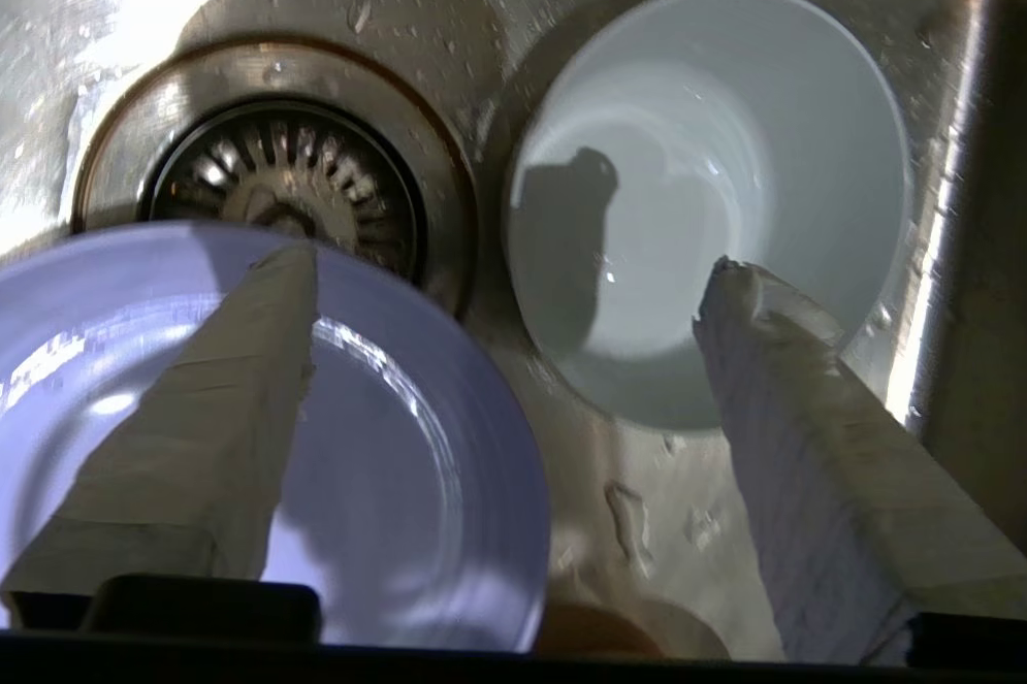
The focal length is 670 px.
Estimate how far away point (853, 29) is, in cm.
21.6
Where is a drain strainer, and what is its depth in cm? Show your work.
Pixel: (281, 166)
Edges: (178, 148), (413, 203)
Size in pixels = √((413 − 178)² + (203 − 148)²) = 241 px
True size ≈ 6.9 cm
Depth = focal length × true size ÷ size in pixels = 670 × 6.9 ÷ 241 = 19.2 cm
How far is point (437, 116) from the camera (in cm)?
19.9
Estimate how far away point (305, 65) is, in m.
0.19
